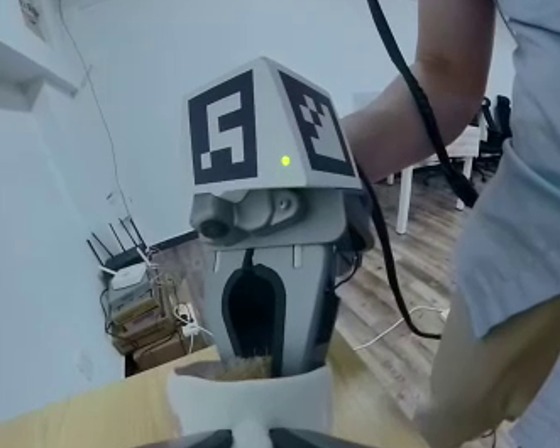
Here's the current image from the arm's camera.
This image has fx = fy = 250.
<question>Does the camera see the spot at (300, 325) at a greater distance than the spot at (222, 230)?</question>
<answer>No</answer>
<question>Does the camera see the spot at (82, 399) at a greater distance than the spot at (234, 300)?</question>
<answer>Yes</answer>
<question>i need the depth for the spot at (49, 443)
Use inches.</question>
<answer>Around 5.4 inches</answer>
